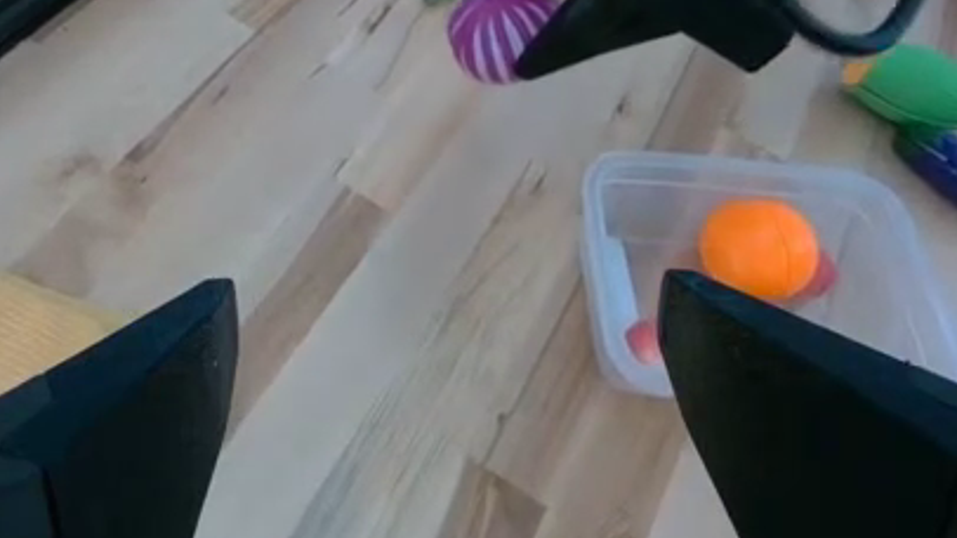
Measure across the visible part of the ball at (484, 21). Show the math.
Actual size ~ 3.9 cm
Edges: (456, 5), (526, 44)
Size in pixels = sqrt((526 - 456)**2 + (44 - 5)**2) = 80 px
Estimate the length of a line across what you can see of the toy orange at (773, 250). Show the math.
Actual size ~ 5.5 cm
Edges: (698, 250), (816, 250)
Size in pixels = 816 - 698 = 118 px
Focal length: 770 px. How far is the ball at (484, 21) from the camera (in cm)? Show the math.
Distance from the camera = focal length * actual size / size in pixels = 770 * 3.9 / 80 = 37.5 cm
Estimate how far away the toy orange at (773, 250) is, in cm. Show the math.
Distance from the camera = focal length * actual size / size in pixels = 770 * 5.5 / 118 = 35.9 cm
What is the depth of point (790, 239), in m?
0.371
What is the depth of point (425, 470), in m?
0.335
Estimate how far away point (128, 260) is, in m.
0.367
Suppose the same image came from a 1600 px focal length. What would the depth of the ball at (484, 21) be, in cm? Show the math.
Distance from the camera = focal length * actual size / size in pixels = 1600 * 3.9 / 80 = 78.0 cm
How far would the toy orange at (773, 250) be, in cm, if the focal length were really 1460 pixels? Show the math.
Distance from the camera = focal length * actual size / size in pixels = 1460 * 5.5 / 118 = 68.1 cm
